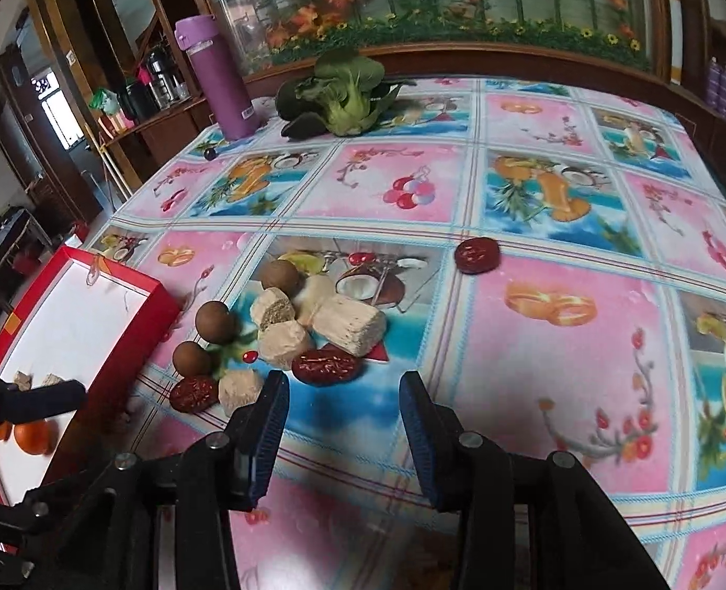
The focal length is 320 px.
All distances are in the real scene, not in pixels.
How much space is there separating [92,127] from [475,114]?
2.183 meters

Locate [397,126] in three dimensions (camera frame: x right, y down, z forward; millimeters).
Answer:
(41, -192, 332)

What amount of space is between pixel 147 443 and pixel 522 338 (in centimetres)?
21.3

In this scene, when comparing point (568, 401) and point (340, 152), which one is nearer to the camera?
point (568, 401)

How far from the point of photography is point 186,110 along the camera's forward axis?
43.25 inches

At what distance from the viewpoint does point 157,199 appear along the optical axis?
1.158 feet

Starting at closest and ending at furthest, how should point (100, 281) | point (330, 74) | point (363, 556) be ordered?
1. point (363, 556)
2. point (100, 281)
3. point (330, 74)

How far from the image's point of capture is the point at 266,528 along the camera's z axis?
0.355 ft

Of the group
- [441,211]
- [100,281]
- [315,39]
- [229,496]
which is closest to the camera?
[229,496]

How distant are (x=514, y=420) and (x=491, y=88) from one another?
1.380ft

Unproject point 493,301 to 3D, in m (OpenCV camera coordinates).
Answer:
(0.070, 0.003, 0.163)

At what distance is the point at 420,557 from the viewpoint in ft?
0.305

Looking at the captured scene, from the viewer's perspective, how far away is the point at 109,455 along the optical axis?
0.136 meters

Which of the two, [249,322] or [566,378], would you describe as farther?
[249,322]

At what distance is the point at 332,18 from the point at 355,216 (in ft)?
3.886

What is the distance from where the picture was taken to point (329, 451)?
130mm

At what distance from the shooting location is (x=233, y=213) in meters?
0.273

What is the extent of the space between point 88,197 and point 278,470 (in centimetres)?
395.3

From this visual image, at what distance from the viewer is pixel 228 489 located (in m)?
0.063

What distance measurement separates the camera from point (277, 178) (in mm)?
302

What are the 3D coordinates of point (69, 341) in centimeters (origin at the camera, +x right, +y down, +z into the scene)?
(-26.7, 4.3, 20.1)

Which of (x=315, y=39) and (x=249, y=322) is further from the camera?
(x=315, y=39)

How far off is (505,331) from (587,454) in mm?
75
